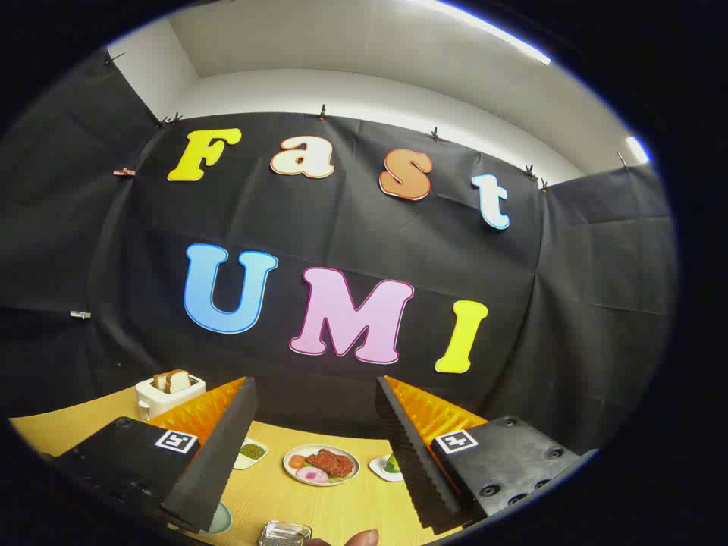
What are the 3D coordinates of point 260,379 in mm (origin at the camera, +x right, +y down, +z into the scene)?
(-304, 378, 632)

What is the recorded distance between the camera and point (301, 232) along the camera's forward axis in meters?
0.709

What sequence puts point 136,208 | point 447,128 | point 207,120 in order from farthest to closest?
point 447,128, point 207,120, point 136,208

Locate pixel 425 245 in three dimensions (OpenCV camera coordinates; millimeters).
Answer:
(203, -103, 783)

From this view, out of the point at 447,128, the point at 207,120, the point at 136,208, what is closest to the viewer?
the point at 136,208

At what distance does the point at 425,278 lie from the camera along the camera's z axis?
76.6 centimetres

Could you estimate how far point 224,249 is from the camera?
0.655m

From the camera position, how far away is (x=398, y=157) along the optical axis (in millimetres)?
823

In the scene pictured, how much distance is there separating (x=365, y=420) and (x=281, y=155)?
108.2cm

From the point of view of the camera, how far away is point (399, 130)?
0.847m

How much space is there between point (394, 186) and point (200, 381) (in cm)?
95.9

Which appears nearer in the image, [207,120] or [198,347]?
[198,347]

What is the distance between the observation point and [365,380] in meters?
0.691

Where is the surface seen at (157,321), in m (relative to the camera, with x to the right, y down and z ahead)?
(-0.676, 0.187, 0.579)

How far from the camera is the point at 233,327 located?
0.634 m

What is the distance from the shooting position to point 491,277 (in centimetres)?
81.9

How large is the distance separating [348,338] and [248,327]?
0.983 ft

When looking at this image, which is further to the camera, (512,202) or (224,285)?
(512,202)

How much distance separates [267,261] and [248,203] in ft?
0.761

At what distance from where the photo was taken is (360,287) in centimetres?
72.2

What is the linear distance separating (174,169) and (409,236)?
0.922 m

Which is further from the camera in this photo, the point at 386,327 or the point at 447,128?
the point at 447,128

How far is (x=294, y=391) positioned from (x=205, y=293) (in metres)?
0.447
